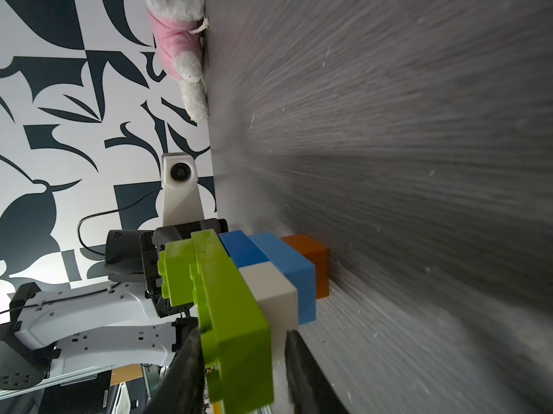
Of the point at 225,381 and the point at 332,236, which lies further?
the point at 332,236

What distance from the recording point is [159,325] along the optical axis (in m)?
0.44

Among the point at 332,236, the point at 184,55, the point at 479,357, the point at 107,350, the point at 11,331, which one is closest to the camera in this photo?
the point at 479,357

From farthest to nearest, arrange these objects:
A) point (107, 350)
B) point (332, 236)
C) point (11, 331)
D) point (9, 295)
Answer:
1. point (9, 295)
2. point (107, 350)
3. point (11, 331)
4. point (332, 236)

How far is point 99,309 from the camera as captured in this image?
1.013ft

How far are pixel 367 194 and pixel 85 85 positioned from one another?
0.75 meters

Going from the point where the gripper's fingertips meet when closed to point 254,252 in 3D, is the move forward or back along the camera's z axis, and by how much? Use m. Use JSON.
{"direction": "forward", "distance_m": 0.042}

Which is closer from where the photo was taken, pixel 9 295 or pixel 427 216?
pixel 427 216

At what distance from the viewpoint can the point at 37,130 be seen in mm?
534

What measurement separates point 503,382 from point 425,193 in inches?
2.07

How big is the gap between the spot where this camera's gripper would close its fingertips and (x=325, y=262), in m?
0.07

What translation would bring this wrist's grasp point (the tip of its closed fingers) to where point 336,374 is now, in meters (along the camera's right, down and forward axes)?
(0.042, 0.052, 0.062)

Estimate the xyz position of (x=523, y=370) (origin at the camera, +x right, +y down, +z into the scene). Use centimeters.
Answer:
(6.3, 3.9, 6.5)

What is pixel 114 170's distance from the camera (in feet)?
2.00

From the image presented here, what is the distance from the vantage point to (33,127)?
0.53 meters

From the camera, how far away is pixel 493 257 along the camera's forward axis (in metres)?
0.07

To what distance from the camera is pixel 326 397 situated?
6.3 cm

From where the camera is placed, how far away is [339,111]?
116 mm

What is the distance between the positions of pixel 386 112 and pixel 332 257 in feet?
0.26

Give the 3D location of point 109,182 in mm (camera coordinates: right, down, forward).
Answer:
(-468, -63, 610)

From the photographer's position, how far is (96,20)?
53.8cm

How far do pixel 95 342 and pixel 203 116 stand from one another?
0.49 metres

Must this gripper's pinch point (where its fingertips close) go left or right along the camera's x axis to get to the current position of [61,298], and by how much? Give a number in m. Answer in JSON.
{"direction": "left", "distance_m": 0.304}

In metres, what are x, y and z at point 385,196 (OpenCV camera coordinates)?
(0.043, -0.004, 0.098)

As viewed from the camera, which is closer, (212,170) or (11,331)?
(11,331)

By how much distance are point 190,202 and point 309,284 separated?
18.2 cm

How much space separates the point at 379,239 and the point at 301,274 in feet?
0.13
